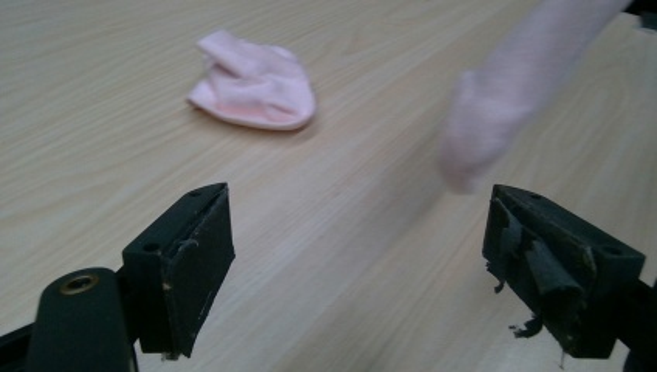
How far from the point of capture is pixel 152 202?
6.95 inches

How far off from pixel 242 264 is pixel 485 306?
0.11 metres

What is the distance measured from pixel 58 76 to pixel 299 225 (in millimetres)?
226

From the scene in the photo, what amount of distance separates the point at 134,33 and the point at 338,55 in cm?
18.4

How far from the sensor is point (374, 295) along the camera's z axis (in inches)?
5.83

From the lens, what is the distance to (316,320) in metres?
0.14

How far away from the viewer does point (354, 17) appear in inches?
13.59

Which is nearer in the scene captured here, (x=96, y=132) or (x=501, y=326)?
(x=501, y=326)

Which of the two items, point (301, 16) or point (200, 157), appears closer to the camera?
point (200, 157)

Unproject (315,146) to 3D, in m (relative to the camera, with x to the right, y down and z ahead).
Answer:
(-0.007, -0.024, 0.209)

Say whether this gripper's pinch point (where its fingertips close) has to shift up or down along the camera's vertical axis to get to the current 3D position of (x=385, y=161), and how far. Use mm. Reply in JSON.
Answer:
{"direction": "up", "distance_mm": 21}

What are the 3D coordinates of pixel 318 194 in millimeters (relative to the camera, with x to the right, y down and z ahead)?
(-5, 5, 184)

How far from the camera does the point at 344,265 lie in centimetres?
15.7

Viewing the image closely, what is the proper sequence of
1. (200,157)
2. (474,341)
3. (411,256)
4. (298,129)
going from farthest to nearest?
1. (298,129)
2. (200,157)
3. (411,256)
4. (474,341)

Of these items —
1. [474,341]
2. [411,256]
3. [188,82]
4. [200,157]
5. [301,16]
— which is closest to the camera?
[474,341]

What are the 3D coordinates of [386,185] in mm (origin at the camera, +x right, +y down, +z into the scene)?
(34, 0, 191)

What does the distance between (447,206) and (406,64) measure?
0.15m

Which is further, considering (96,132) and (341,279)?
(96,132)

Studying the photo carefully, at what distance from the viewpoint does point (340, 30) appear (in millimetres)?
322

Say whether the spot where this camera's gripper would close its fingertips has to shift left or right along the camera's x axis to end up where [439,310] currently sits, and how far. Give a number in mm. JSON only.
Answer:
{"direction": "right", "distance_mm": 38}

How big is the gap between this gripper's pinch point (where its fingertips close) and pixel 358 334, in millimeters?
59

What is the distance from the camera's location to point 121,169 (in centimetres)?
19.1

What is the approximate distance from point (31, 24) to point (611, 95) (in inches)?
19.62

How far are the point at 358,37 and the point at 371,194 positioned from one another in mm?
191

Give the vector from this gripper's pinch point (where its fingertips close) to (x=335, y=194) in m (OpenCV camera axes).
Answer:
(-0.006, -0.002, 0.072)

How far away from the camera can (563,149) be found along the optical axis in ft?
0.72

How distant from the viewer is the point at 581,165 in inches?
8.32
